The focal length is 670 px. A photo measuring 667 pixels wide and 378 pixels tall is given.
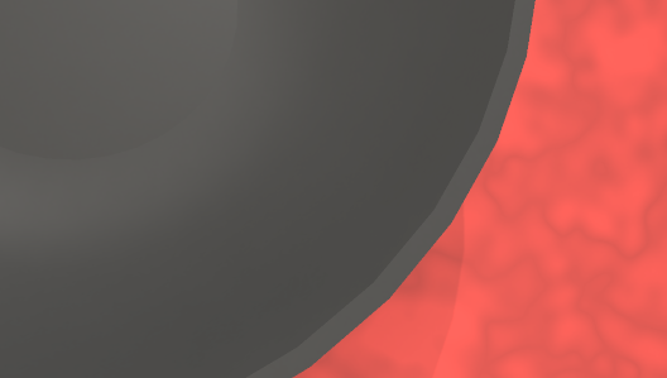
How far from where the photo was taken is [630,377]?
138 millimetres

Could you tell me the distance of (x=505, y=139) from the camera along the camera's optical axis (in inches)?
5.55

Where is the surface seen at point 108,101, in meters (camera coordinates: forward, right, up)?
(0.130, -0.042, 0.016)

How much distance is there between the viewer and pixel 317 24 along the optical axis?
131mm

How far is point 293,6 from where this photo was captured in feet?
0.44

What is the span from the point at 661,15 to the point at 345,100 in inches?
3.21

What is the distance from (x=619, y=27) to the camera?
14.6cm

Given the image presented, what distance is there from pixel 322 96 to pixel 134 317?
51mm

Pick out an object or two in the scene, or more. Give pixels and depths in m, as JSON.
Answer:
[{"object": "bowl", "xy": [158, 147], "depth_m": 0.130}]

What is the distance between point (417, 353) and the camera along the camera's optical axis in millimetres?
134

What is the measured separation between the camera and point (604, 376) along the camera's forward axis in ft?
0.45

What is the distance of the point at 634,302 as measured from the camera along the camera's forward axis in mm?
140

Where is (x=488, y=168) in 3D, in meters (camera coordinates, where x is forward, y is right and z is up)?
(0.140, 0.033, 0.004)
